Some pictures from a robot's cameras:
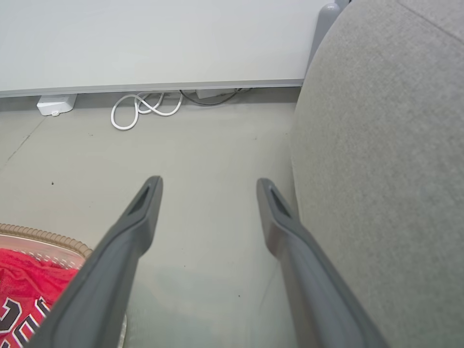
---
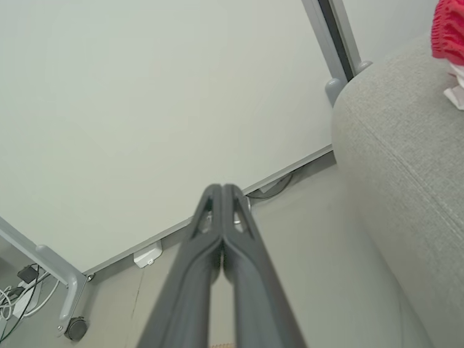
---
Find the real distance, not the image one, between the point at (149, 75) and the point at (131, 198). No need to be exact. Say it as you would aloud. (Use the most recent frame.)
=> thirty-five centimetres
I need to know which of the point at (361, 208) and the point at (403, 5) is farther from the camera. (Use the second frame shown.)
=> the point at (403, 5)
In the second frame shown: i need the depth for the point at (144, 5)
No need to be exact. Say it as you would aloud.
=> sixty-one centimetres
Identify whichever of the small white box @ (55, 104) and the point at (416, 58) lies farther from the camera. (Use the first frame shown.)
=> the small white box @ (55, 104)
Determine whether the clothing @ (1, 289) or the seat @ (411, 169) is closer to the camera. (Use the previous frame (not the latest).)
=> the seat
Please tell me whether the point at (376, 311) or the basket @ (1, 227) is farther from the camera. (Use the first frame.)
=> the basket @ (1, 227)
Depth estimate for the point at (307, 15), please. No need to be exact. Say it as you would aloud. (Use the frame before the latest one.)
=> forty-nine centimetres
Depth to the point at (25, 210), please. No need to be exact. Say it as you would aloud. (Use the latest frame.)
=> eighty-four centimetres
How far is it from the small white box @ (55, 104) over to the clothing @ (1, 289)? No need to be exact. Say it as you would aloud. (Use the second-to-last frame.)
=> fifty-six centimetres
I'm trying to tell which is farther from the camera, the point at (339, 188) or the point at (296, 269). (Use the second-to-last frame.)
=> the point at (339, 188)
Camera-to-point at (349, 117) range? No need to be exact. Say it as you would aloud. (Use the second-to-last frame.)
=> nineteen centimetres
